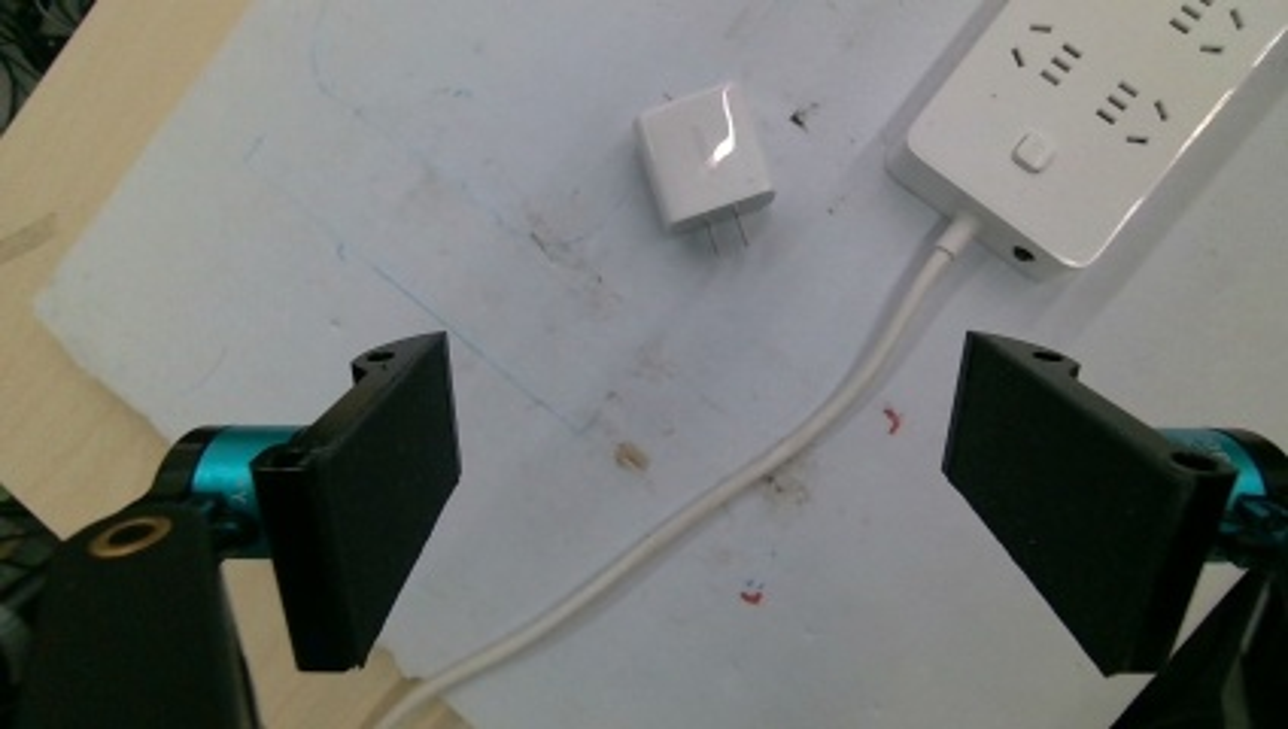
Suppose a bug flipped the camera feed horizontally. Would the white UGREEN charger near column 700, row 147 then show up to the right or left of the power strip?
[A] left
[B] right
=> B
Which way should I push the power strip to get it closer to the white UGREEN charger: left or right, from the camera's view?
[A] right
[B] left
=> B
